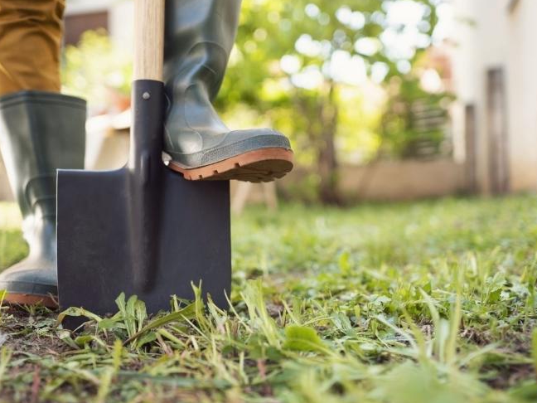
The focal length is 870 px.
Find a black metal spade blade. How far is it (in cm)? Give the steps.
Location: (140, 226)
Opposite edges: (113, 311), (162, 84)
Size in the image = sqrt((162 - 113)^2 + (311 - 84)^2) = 232 px
Physical size ≈ 30.0 cm
Depth = focal length * physical size / size in the image = 870 * 30.0 / 232 = 112.5 cm
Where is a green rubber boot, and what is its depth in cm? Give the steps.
Location: (35, 180)
Opposite edges: (31, 303), (41, 92)
Size in the image = sqrt((41 - 31)^2 + (303 - 92)^2) = 211 px
Physical size ≈ 30.4 cm
Depth = focal length * physical size / size in the image = 870 * 30.4 / 211 = 125.3 cm
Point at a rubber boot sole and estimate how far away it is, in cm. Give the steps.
Location: (244, 166)
Opposite edges: (172, 169), (292, 161)
Size in the image = sqrt((292 - 172)^2 + (169 - 161)^2) = 120 px
Physical size ≈ 14.8 cm
Depth = focal length * physical size / size in the image = 870 * 14.8 / 120 = 107.3 cm
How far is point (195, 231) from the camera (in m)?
1.15
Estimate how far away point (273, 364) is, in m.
0.93
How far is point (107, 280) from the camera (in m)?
1.12
